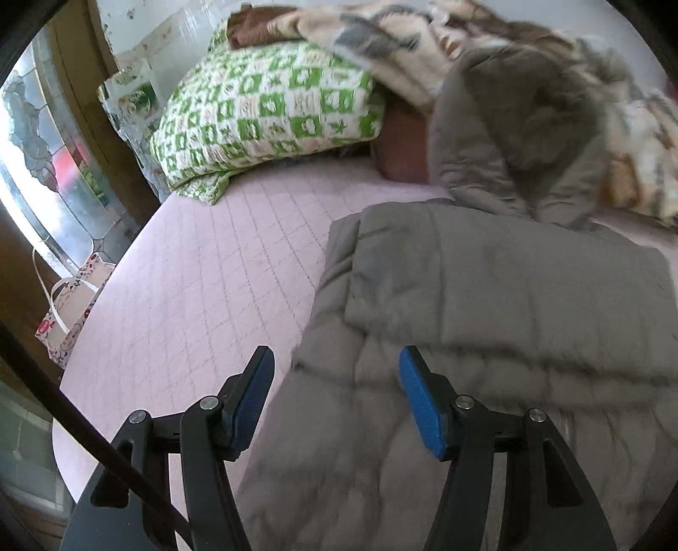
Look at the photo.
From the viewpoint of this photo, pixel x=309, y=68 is 266 millimetres away.
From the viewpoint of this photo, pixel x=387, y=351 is 177 millimetres away.
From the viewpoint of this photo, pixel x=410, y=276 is 183 millimetres away.
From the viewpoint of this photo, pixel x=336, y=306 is 210 millimetres away.
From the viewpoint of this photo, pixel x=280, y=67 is 276 millimetres away.
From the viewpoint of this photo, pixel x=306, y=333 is 213 millimetres away.
